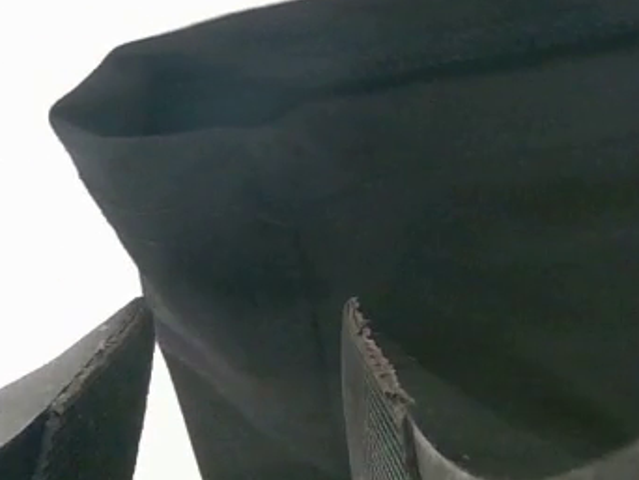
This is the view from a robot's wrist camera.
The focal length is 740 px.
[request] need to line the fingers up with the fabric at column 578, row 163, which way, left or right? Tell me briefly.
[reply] Right, no doubt.
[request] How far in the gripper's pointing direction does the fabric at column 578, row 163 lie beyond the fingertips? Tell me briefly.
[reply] Something like 3.0 centimetres.
